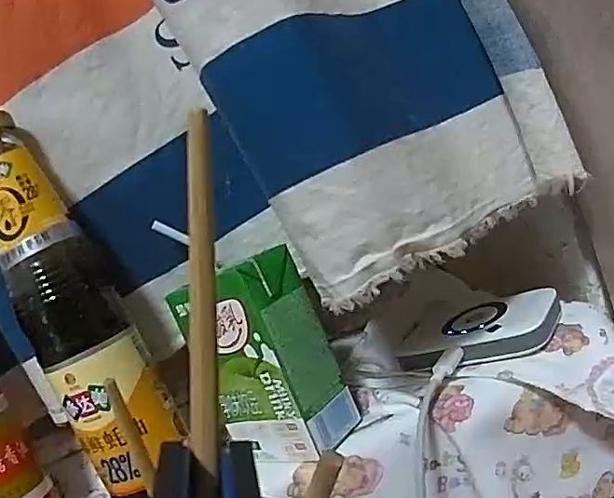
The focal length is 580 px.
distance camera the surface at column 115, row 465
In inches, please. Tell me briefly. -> About 10.7in from the camera.
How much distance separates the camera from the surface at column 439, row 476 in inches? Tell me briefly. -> About 11.1in from the camera.
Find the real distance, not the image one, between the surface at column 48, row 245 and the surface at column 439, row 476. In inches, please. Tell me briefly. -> Around 9.4in, point to point.
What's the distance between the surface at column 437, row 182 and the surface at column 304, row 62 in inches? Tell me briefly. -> Around 3.0in, point to point.
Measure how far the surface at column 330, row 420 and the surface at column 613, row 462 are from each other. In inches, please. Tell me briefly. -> About 7.3in apart.
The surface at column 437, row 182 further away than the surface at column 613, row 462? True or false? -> False
